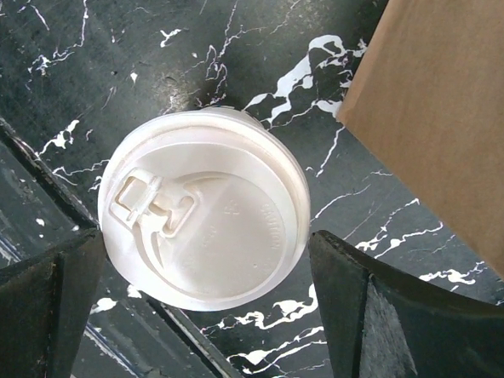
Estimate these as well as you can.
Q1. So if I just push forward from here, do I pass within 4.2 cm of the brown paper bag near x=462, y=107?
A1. no

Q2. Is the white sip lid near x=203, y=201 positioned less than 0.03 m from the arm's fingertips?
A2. yes

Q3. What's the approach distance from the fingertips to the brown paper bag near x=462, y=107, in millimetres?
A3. 5 mm

